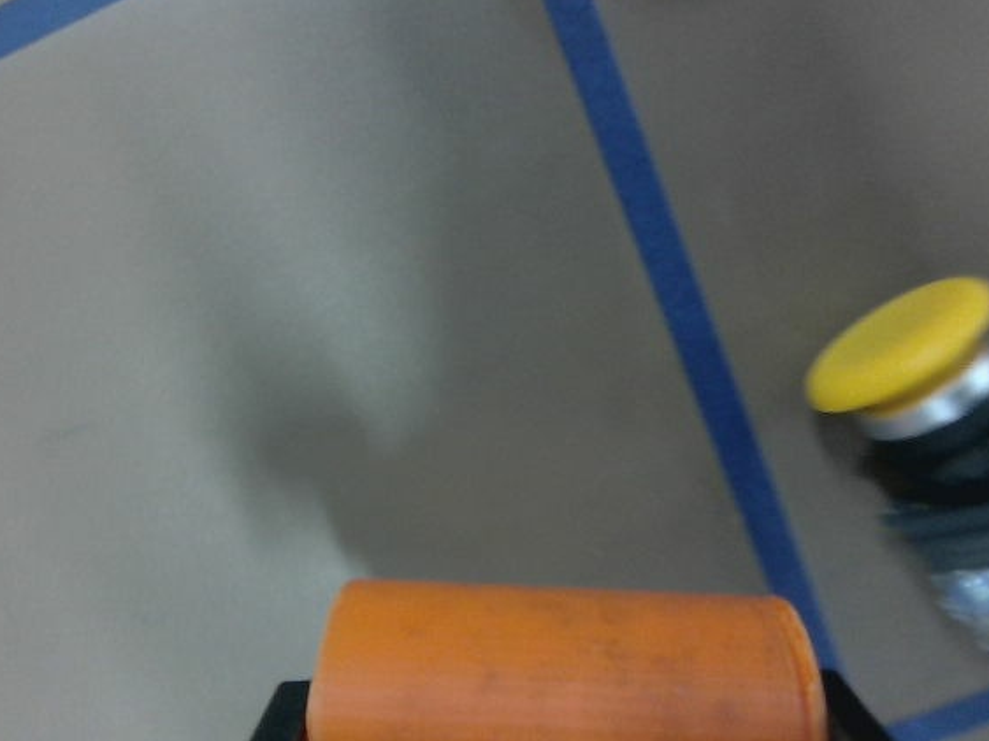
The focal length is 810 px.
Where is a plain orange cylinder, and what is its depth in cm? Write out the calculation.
Location: (561, 705)
Endpoints: (308, 703), (824, 703)
Span in the image = 824 - 308 = 516 px
True span ≈ 8.2 cm
Depth = focal length * true span / span in the image = 810 * 8.2 / 516 = 12.9 cm
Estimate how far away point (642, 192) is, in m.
0.184
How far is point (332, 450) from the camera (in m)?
0.195
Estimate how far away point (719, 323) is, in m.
0.189
